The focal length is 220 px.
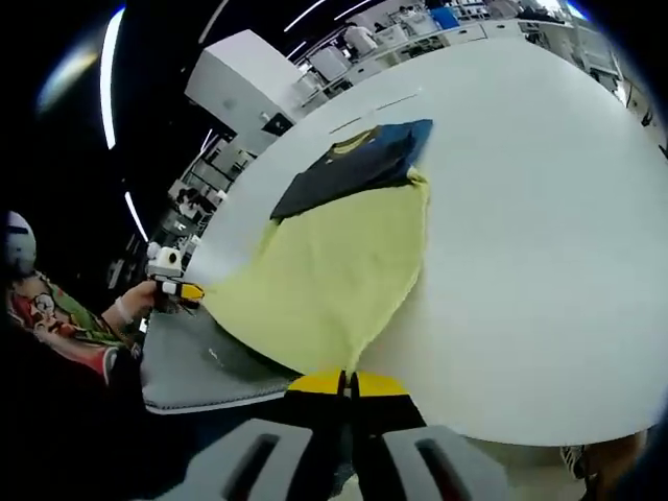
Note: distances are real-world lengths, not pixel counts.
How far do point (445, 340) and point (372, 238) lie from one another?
0.115 m

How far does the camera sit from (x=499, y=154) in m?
0.173

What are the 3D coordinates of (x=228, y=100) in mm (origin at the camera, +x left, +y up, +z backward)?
(1665, 2367, -2140)

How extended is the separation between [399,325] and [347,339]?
44 mm

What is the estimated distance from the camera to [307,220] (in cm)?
29.7

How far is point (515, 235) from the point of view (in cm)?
13.5

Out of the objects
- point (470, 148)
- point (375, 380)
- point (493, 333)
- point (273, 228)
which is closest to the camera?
point (375, 380)

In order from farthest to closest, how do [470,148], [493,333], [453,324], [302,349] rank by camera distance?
[470,148]
[302,349]
[453,324]
[493,333]

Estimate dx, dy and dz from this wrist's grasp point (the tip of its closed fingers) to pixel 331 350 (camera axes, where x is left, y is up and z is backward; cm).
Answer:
(2.2, -0.9, -3.4)

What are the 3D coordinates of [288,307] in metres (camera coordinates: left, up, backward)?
(0.057, -0.041, -0.215)

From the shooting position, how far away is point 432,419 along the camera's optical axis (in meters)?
0.114

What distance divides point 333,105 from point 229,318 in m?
0.983

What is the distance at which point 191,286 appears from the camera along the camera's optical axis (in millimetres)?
335

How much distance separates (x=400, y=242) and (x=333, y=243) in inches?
2.95

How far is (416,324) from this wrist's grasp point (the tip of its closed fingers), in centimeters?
5.6

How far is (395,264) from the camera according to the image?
0.592 feet

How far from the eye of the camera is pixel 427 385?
130mm

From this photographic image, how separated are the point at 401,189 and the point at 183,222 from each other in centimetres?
636.5

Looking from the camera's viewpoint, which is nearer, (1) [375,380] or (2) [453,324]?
(1) [375,380]

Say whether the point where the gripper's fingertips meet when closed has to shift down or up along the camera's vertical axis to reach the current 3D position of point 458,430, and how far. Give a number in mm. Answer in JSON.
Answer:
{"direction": "down", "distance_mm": 51}

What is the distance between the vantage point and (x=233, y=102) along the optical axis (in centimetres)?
216.8

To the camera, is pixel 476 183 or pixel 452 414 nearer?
pixel 452 414

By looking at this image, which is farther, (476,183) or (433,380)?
(476,183)

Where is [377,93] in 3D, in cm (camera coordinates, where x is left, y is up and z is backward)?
(-10.2, 54.6, -53.1)

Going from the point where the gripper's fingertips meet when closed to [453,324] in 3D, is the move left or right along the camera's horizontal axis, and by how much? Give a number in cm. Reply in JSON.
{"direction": "right", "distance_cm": 6.7}

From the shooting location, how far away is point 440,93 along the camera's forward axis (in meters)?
0.310

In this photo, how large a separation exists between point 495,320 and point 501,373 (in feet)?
0.120
